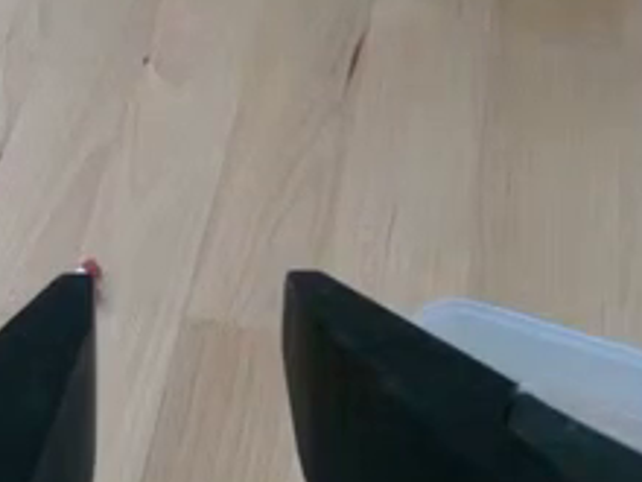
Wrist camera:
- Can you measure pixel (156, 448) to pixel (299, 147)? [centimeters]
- 12.7 cm.
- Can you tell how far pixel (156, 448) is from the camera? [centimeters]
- 31.6 cm.
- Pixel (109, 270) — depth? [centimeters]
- 34.9 cm.
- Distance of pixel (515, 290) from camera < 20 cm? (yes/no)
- No.
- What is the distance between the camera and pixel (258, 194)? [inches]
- 14.2 in.
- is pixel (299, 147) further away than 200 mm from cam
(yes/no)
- Yes.
